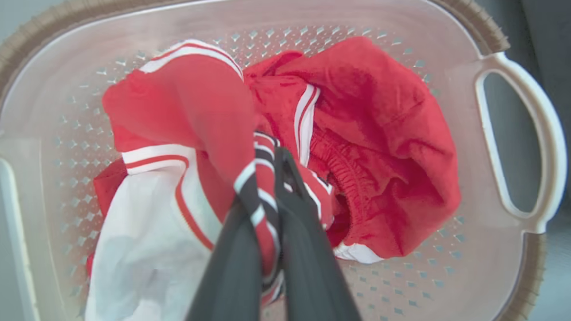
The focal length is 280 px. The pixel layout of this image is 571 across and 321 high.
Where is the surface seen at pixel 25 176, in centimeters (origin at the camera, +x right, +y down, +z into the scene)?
(-13.3, 0.9, 13.7)

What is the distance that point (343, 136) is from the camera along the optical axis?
213 millimetres

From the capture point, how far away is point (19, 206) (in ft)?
0.434

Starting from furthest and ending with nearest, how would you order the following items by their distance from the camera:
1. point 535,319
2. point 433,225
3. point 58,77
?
point 535,319, point 433,225, point 58,77

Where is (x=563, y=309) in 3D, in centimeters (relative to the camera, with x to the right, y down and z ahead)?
(36.2, 19.4, 36.2)

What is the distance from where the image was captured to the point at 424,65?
20.1 cm

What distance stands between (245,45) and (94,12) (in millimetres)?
95

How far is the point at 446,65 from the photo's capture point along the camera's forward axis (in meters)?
0.190

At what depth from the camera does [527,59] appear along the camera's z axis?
0.353m

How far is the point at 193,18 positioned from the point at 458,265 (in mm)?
239

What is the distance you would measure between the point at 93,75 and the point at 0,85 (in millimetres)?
49

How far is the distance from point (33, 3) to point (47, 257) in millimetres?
261

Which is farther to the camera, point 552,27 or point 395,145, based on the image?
point 552,27

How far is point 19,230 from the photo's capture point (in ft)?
0.430

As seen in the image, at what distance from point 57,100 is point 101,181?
0.066m

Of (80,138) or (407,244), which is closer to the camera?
(80,138)

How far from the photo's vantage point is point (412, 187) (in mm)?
201

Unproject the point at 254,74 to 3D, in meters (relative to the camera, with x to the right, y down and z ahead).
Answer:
(-0.024, -0.069, 0.219)

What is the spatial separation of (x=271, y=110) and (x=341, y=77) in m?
0.052

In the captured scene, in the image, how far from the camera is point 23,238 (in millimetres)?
133

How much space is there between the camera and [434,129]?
6.54 inches

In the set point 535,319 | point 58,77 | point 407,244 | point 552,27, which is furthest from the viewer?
point 535,319
